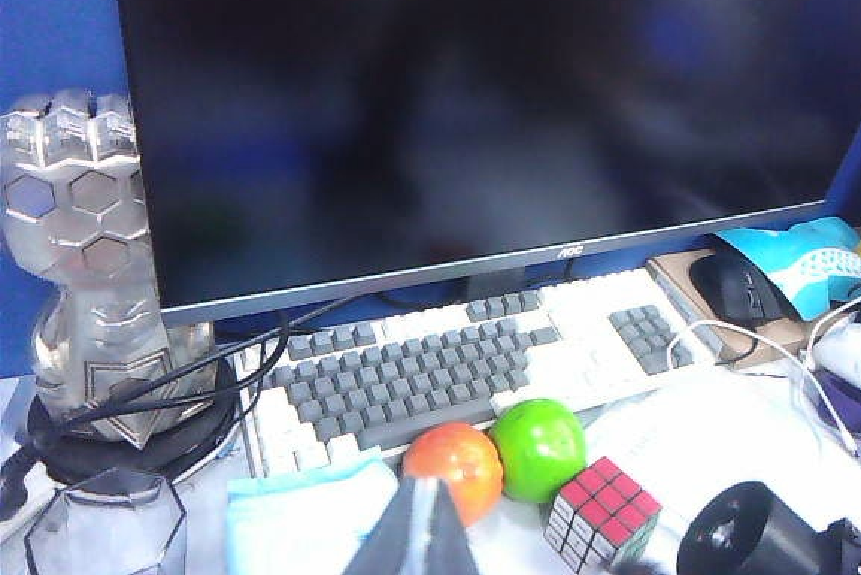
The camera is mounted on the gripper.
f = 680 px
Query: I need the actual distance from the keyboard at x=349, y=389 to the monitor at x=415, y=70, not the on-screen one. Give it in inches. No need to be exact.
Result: It comes to 12in.
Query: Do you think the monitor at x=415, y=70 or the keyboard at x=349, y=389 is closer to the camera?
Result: That would be the monitor.
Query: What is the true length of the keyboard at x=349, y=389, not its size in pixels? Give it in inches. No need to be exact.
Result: I'd put the keyboard at x=349, y=389 at 16in.
